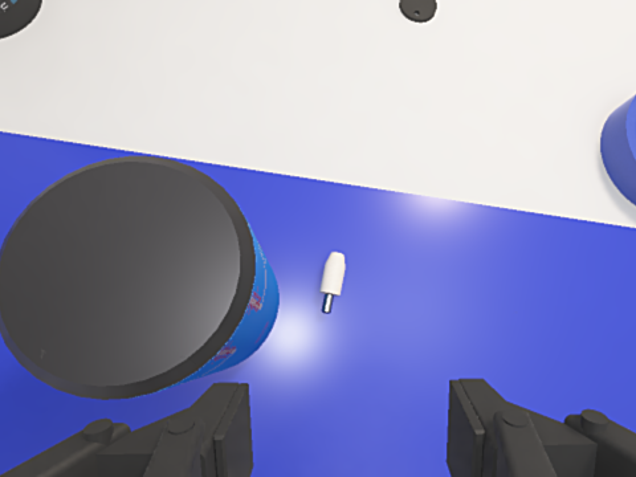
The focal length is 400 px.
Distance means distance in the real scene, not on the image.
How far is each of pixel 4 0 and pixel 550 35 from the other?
0.358m

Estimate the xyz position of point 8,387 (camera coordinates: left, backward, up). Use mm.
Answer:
(154, -217, -75)

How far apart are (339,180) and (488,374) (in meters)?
0.145

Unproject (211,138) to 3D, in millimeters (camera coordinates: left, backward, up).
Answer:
(65, -255, 62)

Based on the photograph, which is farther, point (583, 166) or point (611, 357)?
point (583, 166)

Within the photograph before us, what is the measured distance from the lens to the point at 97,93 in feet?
0.855

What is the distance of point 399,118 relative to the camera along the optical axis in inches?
10.30

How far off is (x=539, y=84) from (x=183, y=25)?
25.0 cm

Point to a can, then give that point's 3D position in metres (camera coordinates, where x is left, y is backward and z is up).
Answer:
(131, 280), at (0.053, -0.121, -0.012)

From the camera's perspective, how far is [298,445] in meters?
0.210

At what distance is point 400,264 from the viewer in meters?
0.236

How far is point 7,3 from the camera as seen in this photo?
254 millimetres

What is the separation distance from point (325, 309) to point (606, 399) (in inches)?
6.83

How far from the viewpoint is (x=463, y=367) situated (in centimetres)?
22.1

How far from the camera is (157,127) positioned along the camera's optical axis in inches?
10.06

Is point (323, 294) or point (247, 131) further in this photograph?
point (247, 131)

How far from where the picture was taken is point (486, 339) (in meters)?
0.225

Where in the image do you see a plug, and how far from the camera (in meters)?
[331,280], 0.221 meters

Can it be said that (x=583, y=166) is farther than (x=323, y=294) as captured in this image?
Yes
